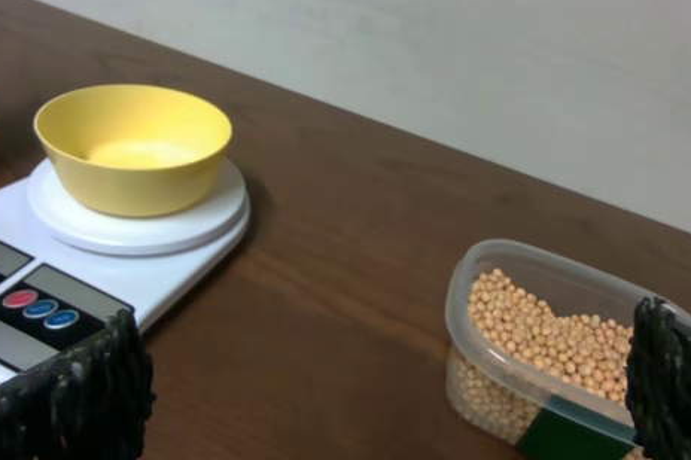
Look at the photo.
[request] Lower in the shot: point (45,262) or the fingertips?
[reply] the fingertips
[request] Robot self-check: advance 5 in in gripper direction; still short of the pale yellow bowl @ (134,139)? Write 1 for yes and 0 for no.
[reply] 1
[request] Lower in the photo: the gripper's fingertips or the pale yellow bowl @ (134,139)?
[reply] the gripper's fingertips
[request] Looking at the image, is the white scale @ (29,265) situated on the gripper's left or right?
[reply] left
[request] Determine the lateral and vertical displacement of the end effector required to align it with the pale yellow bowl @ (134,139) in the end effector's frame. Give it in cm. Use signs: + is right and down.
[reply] -18.3, 4.2
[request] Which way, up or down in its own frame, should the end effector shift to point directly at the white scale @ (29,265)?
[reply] down
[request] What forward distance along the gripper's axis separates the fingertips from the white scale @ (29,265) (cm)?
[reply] 16.3
